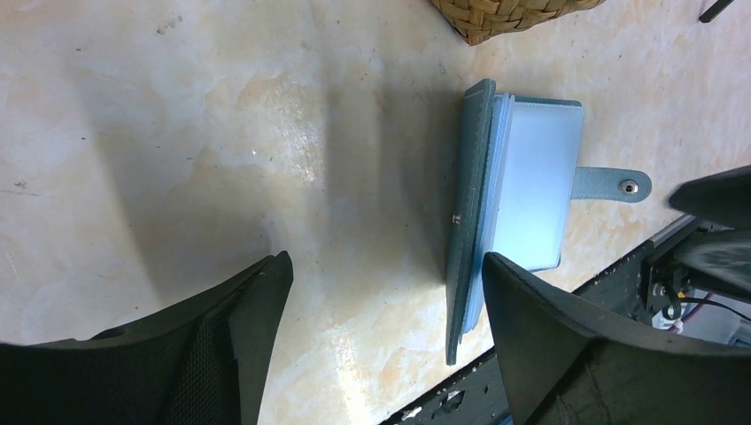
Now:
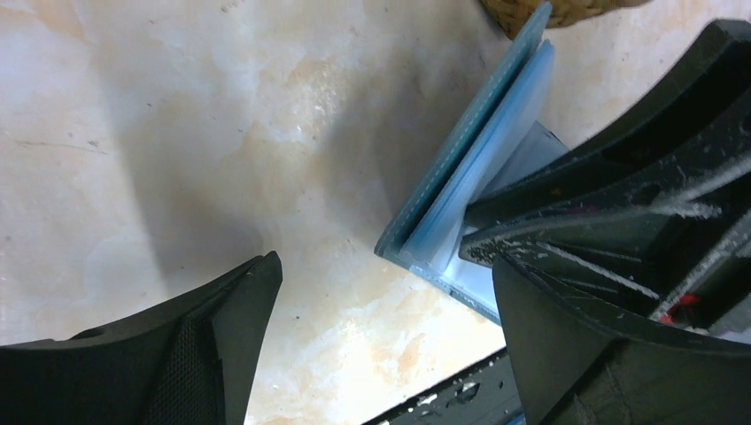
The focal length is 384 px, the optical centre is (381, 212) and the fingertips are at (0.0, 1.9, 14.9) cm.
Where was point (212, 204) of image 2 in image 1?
[164, 239]
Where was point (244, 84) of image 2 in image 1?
[190, 109]
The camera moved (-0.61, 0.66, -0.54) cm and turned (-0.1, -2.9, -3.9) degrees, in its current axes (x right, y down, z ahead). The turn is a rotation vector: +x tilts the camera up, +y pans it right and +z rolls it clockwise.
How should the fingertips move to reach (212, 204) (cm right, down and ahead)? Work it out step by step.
Same point in image 1: (164, 239)
Lens distortion: small
With the camera's turn undone = (164, 239) rotated by (0.1, 2.9, 3.9) degrees = (188, 224)
Disparity in x = 188 - 212 = -24 px
Pixels from centre = 188 - 381 = -193 px
Depth = (focal length · move right - pixels from centre · move ahead) / disparity = (384 · (-0.61) - (-193) · (-0.54)) / (-24) = (-234.24 - 104.22) / (-24) = -338.46 / (-24) = 14.1 cm
Right of the camera = (x - centre x) · depth / focal length = (212 - 381) · 14.1 / 384 = -6.2 cm
Down from the camera = (y - centre y) · depth / focal length = (204 - 212) · 14.1 / 384 = -0.3 cm
From the fingertips = (right, down, depth) - fingertips = (-6.2, -0.3, 14.1) - (0.0, 1.9, 14.9) = (-6.2, -2.2, -0.8) cm
Is that point where the fingertips would close? no
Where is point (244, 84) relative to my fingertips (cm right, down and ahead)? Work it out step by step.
Same point in image 1: (190, 109)
Lens distortion: small
With the camera's turn undone = (190, 109) rotated by (0.1, 2.9, 3.9) degrees = (221, 99)
Disparity in x = 221 - 244 = -23 px
Pixels from centre = 221 - 381 = -160 px
Depth = (focal length · move right - pixels from centre · move ahead) / disparity = (384 · (-0.61) - (-160) · (-0.54)) / (-23) = (-234.24 - 86.4) / (-23) = -320.64 / (-23) = 13.9 cm
Right of the camera = (x - centre x) · depth / focal length = (244 - 381) · 13.9 / 384 = -5.0 cm
Down from the camera = (y - centre y) · depth / focal length = (84 - 212) · 13.9 / 384 = -4.6 cm
From the fingertips = (right, down, depth) - fingertips = (-5.0, -4.6, 13.9) - (0.0, 1.9, 14.9) = (-5.0, -6.5, -1.0) cm
Is that point where the fingertips would close? no
